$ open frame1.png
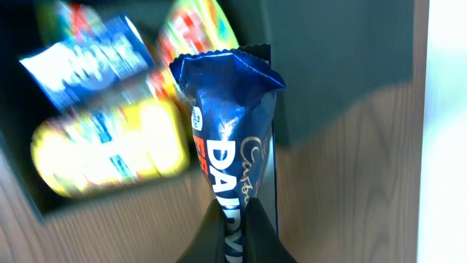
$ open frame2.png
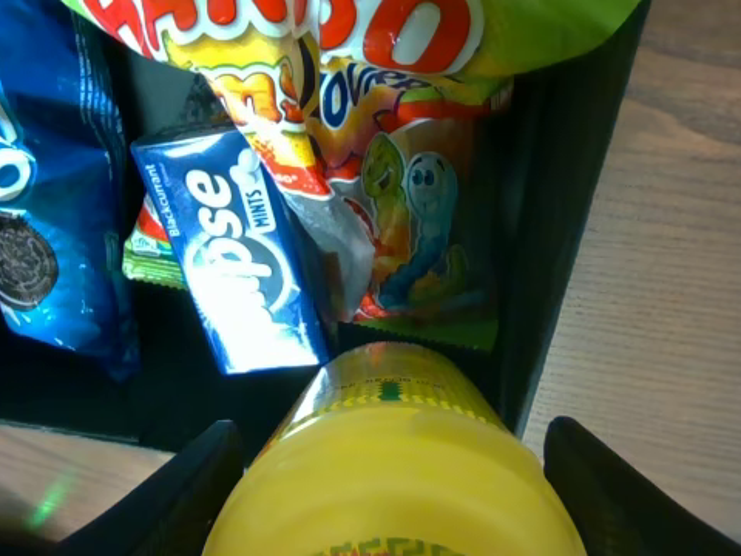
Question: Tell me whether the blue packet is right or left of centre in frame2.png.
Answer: left

